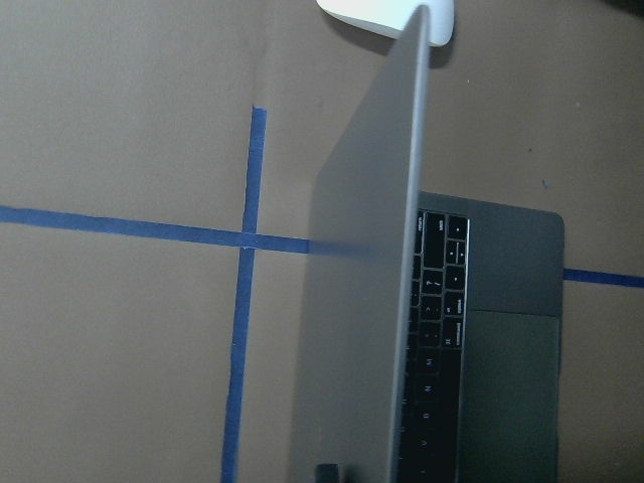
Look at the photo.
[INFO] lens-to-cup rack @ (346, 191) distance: not in this picture
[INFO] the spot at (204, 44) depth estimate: 31.1 centimeters
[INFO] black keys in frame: Y
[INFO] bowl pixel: can't see any bowl
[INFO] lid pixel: (367, 323)
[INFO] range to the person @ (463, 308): person not visible
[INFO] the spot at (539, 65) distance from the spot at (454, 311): 22.6 centimeters
